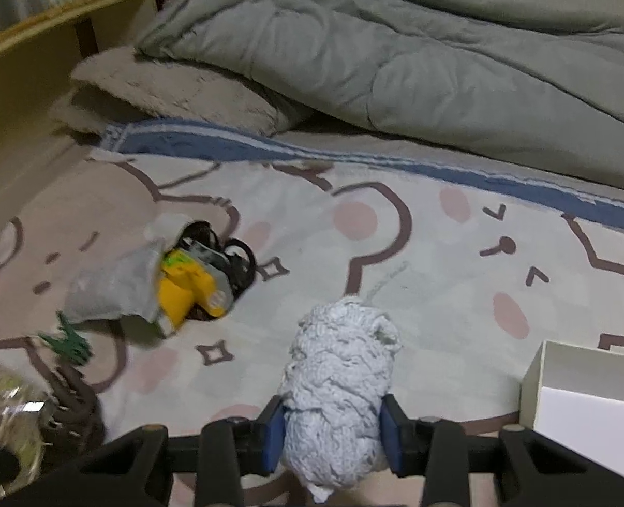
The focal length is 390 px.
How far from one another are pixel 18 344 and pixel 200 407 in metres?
0.224

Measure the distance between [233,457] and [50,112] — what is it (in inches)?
34.59

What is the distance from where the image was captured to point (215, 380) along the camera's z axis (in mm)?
274

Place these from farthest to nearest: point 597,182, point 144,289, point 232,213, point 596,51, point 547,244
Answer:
point 596,51, point 597,182, point 232,213, point 547,244, point 144,289

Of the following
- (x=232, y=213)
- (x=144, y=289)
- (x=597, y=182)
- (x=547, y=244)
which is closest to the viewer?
(x=144, y=289)

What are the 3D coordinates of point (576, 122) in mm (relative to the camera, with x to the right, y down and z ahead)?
(380, -209, 448)

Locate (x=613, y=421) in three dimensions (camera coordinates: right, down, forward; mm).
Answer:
(221, 115, 197)

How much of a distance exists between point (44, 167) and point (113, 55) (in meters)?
0.246

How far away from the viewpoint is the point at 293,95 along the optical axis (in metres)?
0.579

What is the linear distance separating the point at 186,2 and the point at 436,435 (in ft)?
2.148

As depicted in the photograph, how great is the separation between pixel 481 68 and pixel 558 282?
0.381m

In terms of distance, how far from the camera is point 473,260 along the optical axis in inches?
12.95

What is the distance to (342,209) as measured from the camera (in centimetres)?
38.9

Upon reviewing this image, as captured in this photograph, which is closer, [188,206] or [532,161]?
[188,206]

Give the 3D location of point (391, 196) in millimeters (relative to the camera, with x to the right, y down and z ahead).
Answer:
(80, -59, 387)

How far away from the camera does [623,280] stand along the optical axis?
29.2 cm

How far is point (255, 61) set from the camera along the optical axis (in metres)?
0.542

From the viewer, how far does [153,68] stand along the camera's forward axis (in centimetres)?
55.4

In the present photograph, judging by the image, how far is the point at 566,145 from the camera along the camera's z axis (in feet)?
1.490

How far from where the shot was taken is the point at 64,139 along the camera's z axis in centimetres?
66.6

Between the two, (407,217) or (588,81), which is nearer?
(407,217)

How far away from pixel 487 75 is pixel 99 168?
1.979ft

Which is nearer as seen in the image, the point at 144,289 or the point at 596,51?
the point at 144,289
